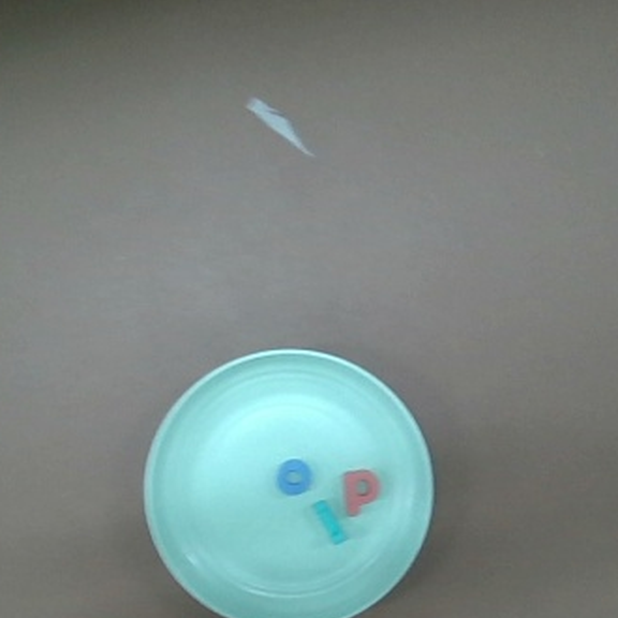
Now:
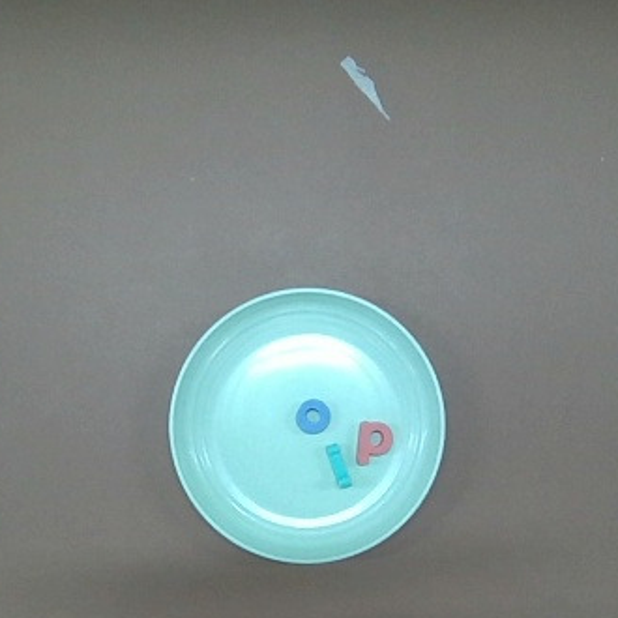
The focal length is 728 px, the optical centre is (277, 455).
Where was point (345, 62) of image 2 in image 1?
[252, 104]
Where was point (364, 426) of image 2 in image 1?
[347, 476]
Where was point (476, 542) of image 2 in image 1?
[484, 568]
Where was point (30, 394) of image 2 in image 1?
[2, 510]
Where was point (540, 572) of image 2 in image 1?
[553, 585]
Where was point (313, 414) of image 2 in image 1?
[294, 475]
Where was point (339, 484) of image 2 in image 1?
[334, 539]
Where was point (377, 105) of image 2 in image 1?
[296, 143]
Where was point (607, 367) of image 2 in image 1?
[584, 367]
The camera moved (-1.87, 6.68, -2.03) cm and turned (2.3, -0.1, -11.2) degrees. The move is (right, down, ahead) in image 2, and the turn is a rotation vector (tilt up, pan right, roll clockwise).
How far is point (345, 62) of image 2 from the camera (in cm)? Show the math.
In image 1: (252, 104)
Lens distortion: small
Without the rotation = (252, 104) rotated by (-2.3, 0.1, 11.2) degrees = (318, 141)
Disparity in y = 141 - 62 = 79 px
Pixels from centre = 141 - 455 = -314 px
Depth = (focal length × move down - pixels from centre × move ahead) / disparity = (728 × 6.68 - (-314) × (-2.03)) / 79 = (4863.04 - 637.42) / 79 = 4225.62 / 79 = 53.5 cm
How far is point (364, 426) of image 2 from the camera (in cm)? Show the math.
In image 1: (347, 476)
Lens distortion: small
Without the rotation = (347, 476) rotated by (-2.3, 0.1, 11.2) degrees = (340, 518)
Disparity in y = 518 - 426 = 92 px
Pixels from centre = 518 - 455 = 63 px
Depth = (focal length × move down - pixels from centre × move ahead) / disparity = (728 × 6.68 - 63 × (-2.03)) / 92 = (4863.04 - (-127.89)) / 92 = 4990.93 / 92 = 54.2 cm
